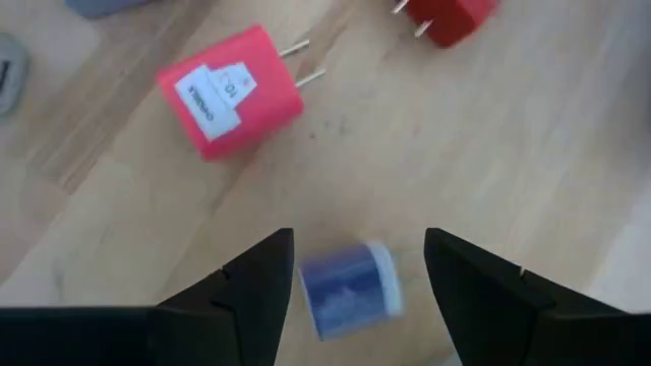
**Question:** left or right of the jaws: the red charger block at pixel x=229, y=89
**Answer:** left

